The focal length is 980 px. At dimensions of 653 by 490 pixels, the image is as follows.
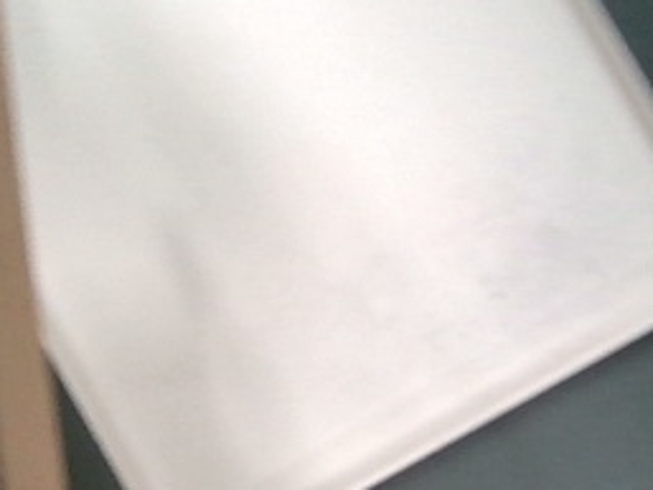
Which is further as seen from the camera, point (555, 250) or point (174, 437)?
point (174, 437)

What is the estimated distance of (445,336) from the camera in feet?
1.346

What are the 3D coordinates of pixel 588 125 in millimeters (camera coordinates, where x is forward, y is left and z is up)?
(405, -107, 48)

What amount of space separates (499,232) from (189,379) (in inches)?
5.88

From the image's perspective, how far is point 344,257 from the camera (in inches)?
16.62

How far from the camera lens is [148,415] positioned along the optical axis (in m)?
0.436

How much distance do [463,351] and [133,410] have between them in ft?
0.491

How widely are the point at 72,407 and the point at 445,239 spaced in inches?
7.24

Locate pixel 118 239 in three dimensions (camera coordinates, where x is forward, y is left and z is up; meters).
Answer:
(0.444, 0.092, 0.001)

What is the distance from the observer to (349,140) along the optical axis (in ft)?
1.395

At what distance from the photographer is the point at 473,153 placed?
0.414 metres

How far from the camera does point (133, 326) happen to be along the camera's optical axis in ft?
1.444

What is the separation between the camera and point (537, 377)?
0.401 meters

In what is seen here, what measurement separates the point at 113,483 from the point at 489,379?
6.93 inches

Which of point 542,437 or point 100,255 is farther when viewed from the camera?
point 100,255

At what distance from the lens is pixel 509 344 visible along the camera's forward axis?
1.327ft

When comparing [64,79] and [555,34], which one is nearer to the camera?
[555,34]

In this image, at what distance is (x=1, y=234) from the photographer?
24.9 cm

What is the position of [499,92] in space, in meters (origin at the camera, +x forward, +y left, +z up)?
(0.414, -0.072, 0.062)

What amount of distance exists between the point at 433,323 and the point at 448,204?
0.165 ft

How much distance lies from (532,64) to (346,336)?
5.36 inches
